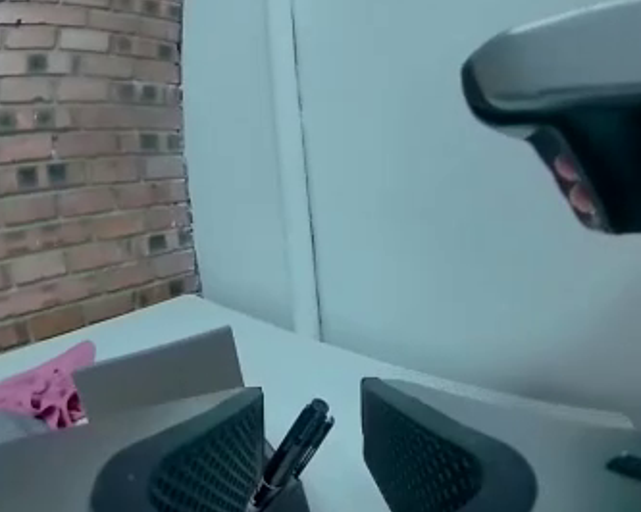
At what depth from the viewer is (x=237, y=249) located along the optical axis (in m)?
0.586

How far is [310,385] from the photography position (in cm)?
33.1

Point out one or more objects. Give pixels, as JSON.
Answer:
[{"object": "black pen", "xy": [291, 447]}]

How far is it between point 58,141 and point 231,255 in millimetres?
446

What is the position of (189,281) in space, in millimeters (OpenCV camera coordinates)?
(-343, 69, 721)

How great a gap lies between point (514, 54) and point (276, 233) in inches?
17.71

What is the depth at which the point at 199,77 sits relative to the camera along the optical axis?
0.575 meters

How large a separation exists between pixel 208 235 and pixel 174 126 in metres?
0.295

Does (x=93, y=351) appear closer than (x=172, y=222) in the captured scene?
Yes

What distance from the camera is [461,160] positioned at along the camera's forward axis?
0.293 m

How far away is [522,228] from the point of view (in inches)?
10.56

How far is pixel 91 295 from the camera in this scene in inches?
21.14

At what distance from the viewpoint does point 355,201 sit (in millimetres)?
387

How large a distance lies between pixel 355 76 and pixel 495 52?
32.8 centimetres

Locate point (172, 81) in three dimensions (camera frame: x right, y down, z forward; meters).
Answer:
(-0.372, -0.439, 0.615)

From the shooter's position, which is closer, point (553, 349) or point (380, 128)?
point (553, 349)

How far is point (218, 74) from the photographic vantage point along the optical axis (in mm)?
527

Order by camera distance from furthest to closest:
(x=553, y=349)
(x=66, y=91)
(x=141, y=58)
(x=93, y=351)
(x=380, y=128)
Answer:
(x=141, y=58)
(x=66, y=91)
(x=93, y=351)
(x=380, y=128)
(x=553, y=349)
